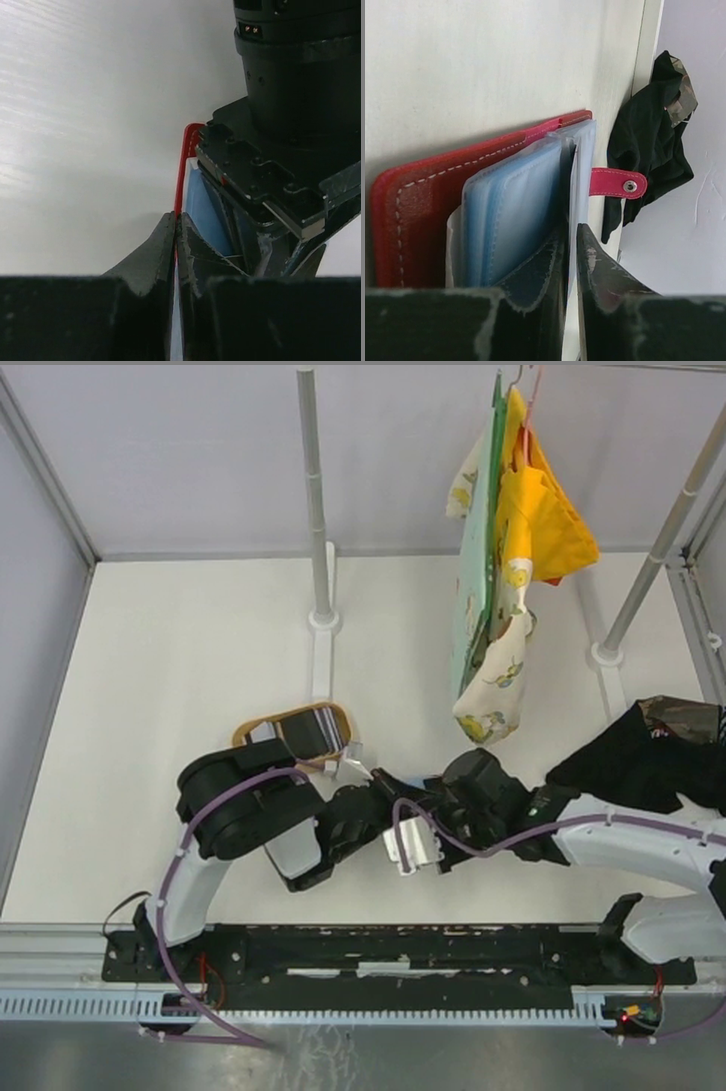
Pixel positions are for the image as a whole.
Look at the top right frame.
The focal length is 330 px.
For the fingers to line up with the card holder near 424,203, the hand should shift 30 mm to the left.
